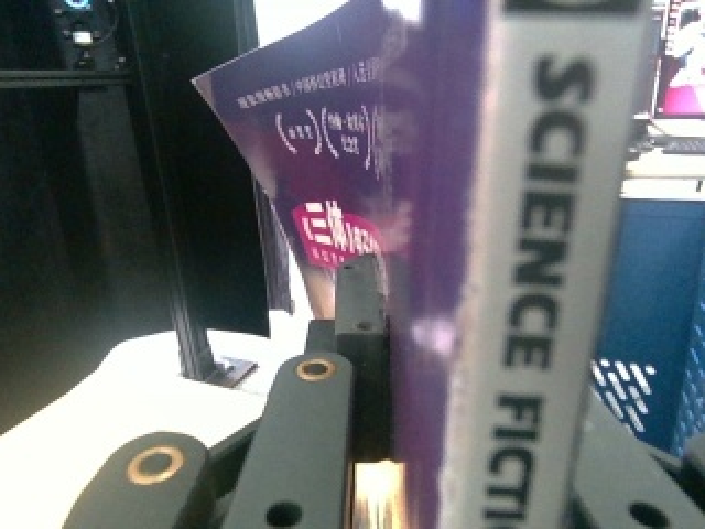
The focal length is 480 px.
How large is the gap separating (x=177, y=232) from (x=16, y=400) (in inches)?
25.21

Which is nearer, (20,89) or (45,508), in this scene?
(45,508)

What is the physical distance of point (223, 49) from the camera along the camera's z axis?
4.563 feet

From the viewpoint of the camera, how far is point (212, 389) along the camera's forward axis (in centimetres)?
63.4

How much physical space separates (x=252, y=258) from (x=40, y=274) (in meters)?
0.601

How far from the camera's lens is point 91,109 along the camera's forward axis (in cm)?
141.0

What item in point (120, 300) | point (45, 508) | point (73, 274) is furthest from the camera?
point (120, 300)

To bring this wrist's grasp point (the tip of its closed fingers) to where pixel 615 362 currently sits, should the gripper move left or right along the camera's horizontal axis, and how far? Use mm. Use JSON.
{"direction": "right", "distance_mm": 206}

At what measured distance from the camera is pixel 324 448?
0.058 metres

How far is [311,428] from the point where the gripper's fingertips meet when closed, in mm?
55

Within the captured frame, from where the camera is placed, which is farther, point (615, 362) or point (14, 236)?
point (14, 236)

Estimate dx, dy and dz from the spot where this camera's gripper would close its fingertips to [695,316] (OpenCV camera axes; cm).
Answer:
(23.8, 3.1, 23.0)

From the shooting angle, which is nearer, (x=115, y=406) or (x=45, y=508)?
(x=45, y=508)

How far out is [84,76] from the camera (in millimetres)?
1317

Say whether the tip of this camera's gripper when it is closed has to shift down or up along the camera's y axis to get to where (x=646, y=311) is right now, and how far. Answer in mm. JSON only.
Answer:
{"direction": "down", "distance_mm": 30}

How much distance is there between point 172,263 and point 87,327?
32.0cm

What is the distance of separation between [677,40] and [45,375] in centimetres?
213.8

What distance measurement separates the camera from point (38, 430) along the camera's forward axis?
57.7cm

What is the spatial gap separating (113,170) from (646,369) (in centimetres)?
152.1

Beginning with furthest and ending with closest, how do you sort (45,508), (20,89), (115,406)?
(20,89), (115,406), (45,508)

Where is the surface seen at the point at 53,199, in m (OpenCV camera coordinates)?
(-0.832, -0.181, 1.332)

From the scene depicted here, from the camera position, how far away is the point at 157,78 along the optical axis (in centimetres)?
143.5

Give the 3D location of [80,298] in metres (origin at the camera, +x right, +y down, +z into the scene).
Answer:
(-0.818, 0.103, 1.439)

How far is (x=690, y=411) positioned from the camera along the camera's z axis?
13.15 inches

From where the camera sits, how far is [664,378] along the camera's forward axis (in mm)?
374

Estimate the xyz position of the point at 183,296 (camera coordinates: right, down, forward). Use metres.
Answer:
(-0.571, 0.108, 1.627)

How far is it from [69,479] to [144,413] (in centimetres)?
11.0
